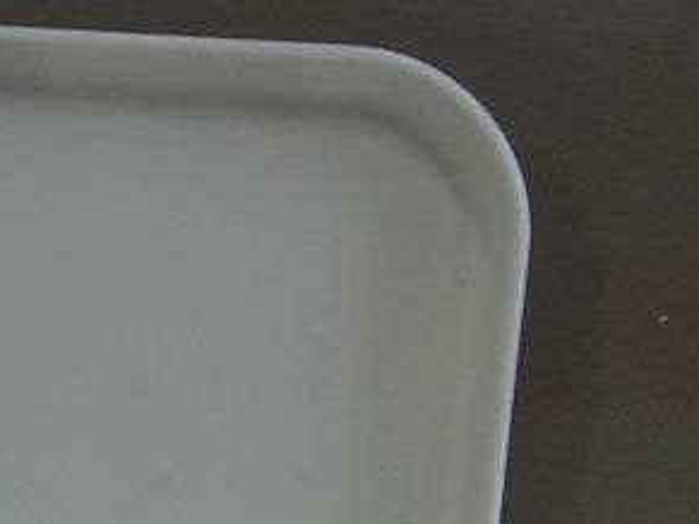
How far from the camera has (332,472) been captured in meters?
0.218

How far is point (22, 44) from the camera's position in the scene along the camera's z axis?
220mm

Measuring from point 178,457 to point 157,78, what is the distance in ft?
0.248

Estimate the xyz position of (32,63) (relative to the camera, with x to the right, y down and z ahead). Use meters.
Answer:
(-0.064, -0.040, 0.222)

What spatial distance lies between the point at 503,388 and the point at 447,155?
0.149 ft

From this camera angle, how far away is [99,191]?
0.731 feet

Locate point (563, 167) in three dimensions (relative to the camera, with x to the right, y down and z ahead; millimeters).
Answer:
(40, -18, 223)

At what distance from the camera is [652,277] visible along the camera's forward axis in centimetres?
22.1

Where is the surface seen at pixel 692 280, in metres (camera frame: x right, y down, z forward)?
(0.064, 0.004, 0.221)

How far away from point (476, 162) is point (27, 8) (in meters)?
0.096

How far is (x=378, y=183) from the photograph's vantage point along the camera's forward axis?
22.1cm

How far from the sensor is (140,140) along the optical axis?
0.223m

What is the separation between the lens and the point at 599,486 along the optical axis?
219 mm

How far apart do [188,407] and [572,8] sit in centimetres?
10.6

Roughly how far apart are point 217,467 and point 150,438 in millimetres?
15

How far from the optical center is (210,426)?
219 mm

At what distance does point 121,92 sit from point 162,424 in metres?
0.067

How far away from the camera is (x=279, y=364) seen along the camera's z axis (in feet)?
0.720
